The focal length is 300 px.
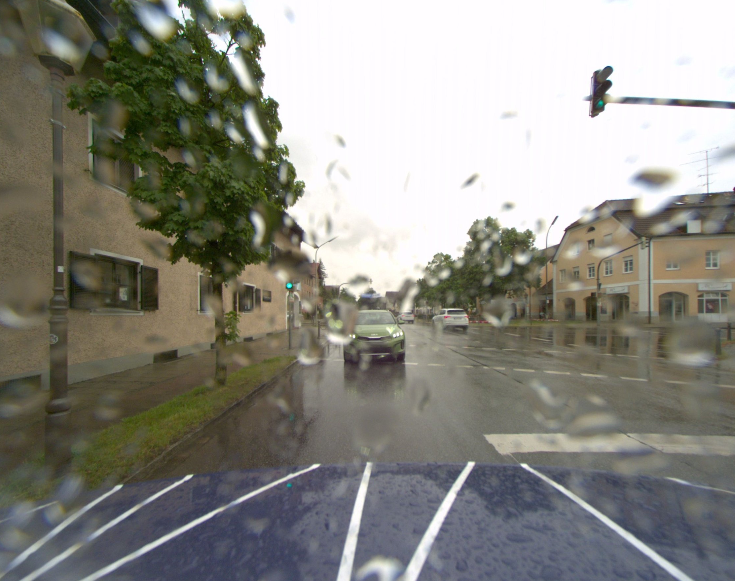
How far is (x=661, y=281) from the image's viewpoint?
2720 centimetres

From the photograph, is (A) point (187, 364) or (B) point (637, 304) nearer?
(A) point (187, 364)

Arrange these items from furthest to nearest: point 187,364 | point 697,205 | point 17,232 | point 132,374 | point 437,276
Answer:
point 437,276 > point 697,205 > point 187,364 > point 132,374 > point 17,232

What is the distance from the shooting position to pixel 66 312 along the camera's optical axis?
19.3 ft

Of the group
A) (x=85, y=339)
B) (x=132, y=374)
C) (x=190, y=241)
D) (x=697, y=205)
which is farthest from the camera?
(x=697, y=205)

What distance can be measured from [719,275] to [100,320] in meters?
42.2

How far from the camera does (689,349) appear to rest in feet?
37.1

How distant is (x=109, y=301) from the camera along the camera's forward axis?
702 cm

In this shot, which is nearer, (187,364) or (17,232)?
(17,232)

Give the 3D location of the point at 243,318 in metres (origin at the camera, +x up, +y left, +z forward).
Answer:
(-1.26, 5.52, 13.35)

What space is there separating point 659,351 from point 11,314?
47.9 metres

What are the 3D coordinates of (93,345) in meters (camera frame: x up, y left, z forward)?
(-1.20, 5.89, 6.44)

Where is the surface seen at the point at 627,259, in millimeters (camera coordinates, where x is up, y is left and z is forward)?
(2940, -25523, 29629)

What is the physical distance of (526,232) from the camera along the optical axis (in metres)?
37.5

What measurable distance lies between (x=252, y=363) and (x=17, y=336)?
4.76 meters

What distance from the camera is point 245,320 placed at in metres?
13.6

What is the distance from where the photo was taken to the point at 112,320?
691 cm

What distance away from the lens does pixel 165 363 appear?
8.49 meters

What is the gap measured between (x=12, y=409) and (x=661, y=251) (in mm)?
39931

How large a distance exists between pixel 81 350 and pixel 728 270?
43.0 metres

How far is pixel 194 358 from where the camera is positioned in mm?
9697

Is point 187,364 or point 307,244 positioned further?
point 307,244

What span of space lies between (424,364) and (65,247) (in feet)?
28.0
